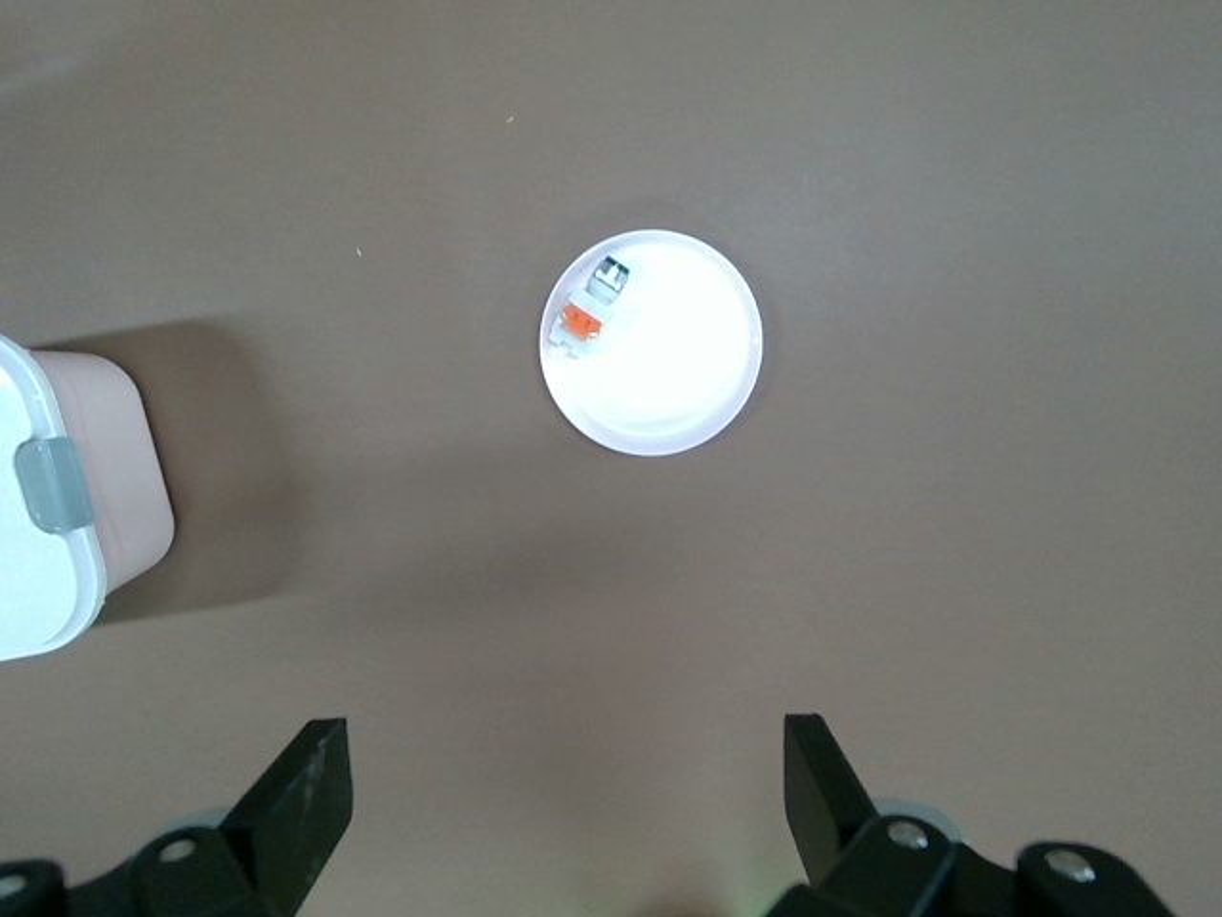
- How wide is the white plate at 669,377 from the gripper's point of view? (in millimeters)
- 183 mm
